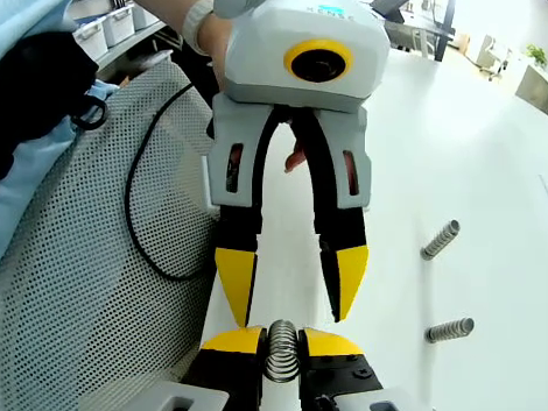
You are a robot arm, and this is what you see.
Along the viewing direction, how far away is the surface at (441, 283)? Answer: Seen from the camera, the surface at (441, 283) lies at a depth of 0.20 m.
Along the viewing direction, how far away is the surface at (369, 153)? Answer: Seen from the camera, the surface at (369, 153) lies at a depth of 0.30 m.
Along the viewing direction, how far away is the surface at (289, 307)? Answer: Seen from the camera, the surface at (289, 307) lies at a depth of 0.20 m.
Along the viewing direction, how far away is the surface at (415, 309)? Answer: Seen from the camera, the surface at (415, 309) lies at a depth of 0.19 m.
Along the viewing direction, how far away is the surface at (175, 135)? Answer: Seen from the camera, the surface at (175, 135) lies at a depth of 0.23 m.
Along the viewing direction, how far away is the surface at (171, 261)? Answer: Seen from the camera, the surface at (171, 261) lies at a depth of 0.22 m.
